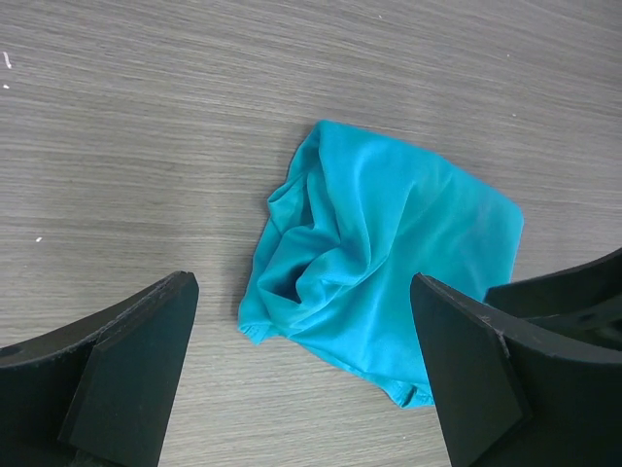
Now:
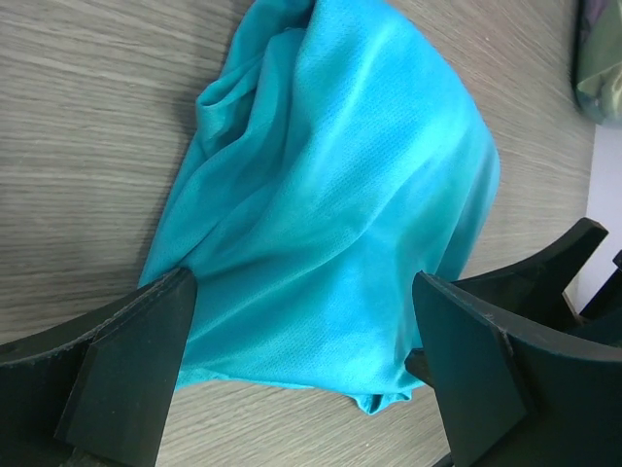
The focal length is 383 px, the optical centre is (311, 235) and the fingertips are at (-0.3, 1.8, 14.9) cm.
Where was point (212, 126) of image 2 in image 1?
[277, 212]
